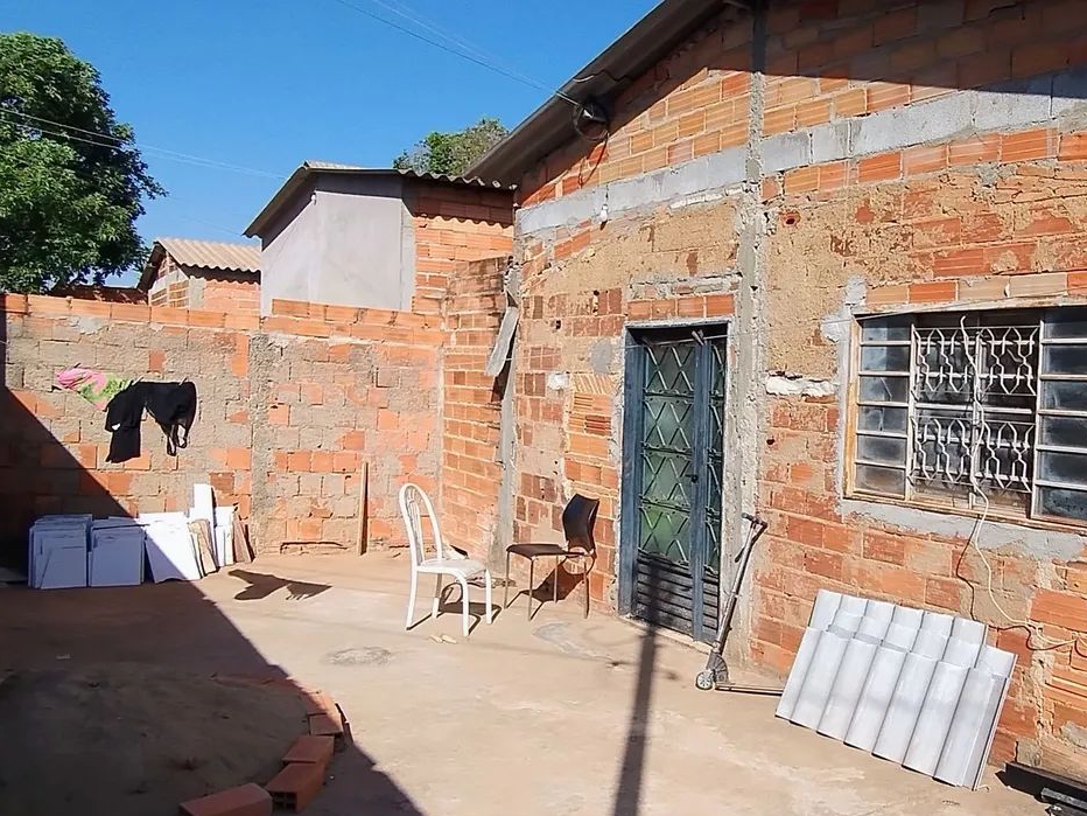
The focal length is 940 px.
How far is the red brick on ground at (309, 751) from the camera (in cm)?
416.4
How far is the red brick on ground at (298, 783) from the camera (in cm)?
382.8
